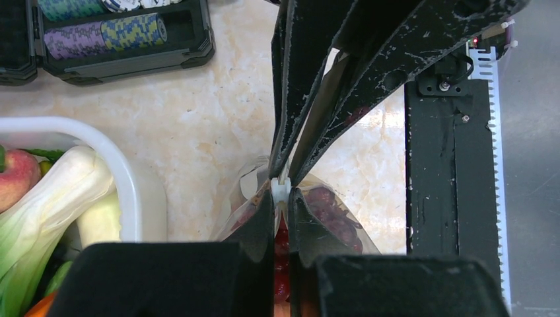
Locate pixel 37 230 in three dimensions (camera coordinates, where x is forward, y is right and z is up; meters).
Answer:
(0.277, -0.243, -0.070)

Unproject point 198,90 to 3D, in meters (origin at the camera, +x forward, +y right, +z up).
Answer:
(0.401, -0.121, 0.097)

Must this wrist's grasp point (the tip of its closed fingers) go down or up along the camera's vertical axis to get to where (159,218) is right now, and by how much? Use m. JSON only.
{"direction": "down", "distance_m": 0.051}

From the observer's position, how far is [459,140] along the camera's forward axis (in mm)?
390

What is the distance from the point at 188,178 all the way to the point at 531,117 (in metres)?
0.48

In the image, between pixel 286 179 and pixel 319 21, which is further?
pixel 286 179

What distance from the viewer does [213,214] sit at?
0.38m

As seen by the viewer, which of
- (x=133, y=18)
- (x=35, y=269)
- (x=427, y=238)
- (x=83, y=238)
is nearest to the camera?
(x=35, y=269)

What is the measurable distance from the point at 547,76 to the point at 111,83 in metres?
0.62

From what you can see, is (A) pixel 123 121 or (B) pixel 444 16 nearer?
(B) pixel 444 16

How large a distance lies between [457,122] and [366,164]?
0.14 meters

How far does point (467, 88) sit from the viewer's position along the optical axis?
1.291 ft

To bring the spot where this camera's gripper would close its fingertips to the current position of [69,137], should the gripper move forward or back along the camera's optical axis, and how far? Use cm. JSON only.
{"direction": "forward", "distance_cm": 11.1}

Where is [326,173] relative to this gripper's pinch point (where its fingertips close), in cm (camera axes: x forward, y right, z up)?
(24.0, 5.7, -0.1)

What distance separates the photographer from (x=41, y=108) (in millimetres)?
397

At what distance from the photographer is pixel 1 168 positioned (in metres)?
0.28

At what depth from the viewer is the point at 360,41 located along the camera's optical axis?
0.10m

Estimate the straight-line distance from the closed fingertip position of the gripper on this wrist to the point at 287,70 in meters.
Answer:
0.07

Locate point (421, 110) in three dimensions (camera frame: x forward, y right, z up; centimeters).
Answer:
(39.7, 19.2, 6.7)

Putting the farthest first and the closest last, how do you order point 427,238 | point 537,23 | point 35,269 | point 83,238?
point 537,23 > point 427,238 > point 83,238 > point 35,269

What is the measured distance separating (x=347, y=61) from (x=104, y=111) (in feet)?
1.31

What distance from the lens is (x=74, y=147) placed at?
28.8 cm

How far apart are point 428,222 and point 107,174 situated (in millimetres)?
392

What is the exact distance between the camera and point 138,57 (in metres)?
0.35

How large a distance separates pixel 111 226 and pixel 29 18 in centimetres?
28.3

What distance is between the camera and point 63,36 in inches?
13.33
